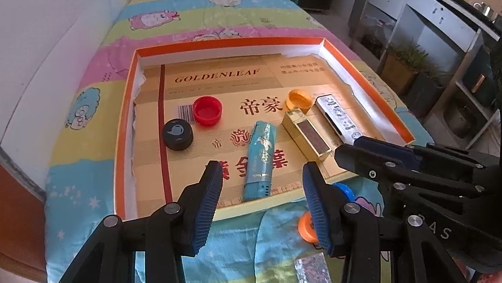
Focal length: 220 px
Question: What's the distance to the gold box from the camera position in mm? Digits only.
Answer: 214

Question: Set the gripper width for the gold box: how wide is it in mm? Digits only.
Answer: 25

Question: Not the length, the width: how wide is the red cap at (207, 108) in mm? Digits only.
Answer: 30

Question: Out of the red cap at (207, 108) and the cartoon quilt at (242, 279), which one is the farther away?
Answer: red cap

